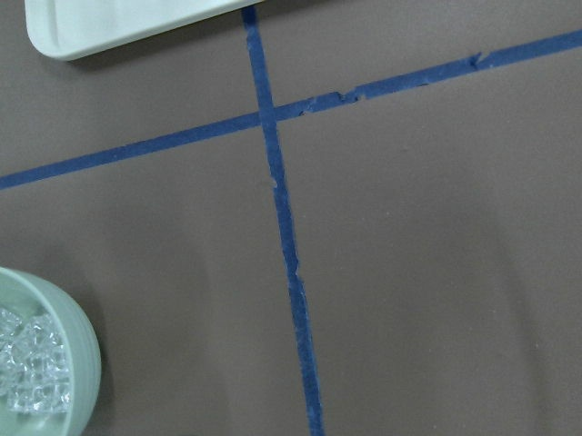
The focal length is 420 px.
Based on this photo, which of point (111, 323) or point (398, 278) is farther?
point (111, 323)

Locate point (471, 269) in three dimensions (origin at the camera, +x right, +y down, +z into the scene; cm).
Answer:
(10.3, 3.0, 24.1)

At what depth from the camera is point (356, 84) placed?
0.266 m

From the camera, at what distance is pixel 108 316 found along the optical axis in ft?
0.951

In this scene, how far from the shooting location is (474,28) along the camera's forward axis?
0.253 meters

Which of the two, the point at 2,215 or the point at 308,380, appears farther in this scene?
the point at 2,215

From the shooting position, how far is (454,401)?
0.237 metres

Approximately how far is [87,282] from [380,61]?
0.248 meters

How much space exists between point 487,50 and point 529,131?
0.179ft

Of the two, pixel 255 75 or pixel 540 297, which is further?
pixel 255 75

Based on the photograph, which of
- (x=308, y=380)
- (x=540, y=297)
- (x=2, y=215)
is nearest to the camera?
(x=540, y=297)

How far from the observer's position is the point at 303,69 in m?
0.274

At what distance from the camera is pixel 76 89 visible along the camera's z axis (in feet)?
1.025

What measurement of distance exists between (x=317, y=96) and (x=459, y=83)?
0.282ft

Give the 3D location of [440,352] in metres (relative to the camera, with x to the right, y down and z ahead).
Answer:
(0.085, 0.078, 0.241)

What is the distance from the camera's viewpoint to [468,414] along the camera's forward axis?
235 millimetres

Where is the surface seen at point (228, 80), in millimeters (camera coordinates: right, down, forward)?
(-43, -93, 285)

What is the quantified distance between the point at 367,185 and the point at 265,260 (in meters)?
0.080

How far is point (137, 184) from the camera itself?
29.4 centimetres

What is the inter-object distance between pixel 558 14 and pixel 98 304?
344 mm

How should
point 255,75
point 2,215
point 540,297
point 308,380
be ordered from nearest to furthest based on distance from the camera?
point 540,297, point 308,380, point 255,75, point 2,215

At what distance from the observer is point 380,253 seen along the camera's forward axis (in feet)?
0.831

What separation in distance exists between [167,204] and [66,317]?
0.302ft
